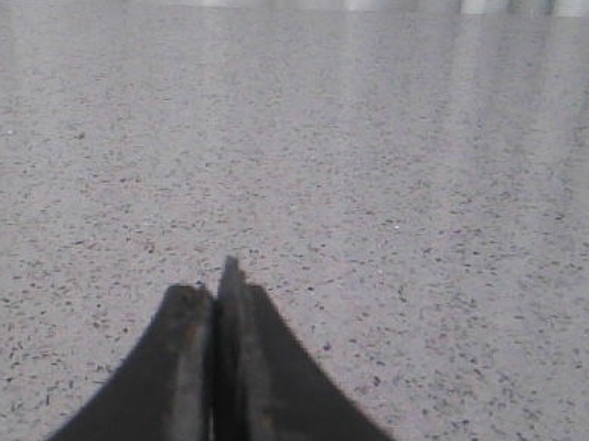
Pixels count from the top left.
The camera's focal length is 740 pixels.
**Question:** I want to know how far point [455, 312] is from the camera. Report lengths in m. Tell me briefly.
**Answer:** About 0.271 m from the camera.

**Question:** Give the depth of point [92, 143] relative to the camera. Report lengths in m. Tell me briefly.
**Answer:** Around 0.379 m.

**Question:** depth check: point [289, 224] vs point [297, 310], which is farther
Tell me briefly.
**Answer:** Point [289, 224] is farther.

**Question:** Could you estimate how far point [203, 326] is from the camera? Report lengths in m. Tell me briefly.
**Answer:** I'd say 0.104 m.

**Question:** Which is closest to the camera between point [28, 339] and point [437, 244]? Tell me briefly.
**Answer:** Point [28, 339] is closer to the camera.

**Question:** What is the distance between point [203, 326] and point [92, 143], measured point to point? Report lengths in m. Tell me briefly.
**Answer:** Around 0.295 m.

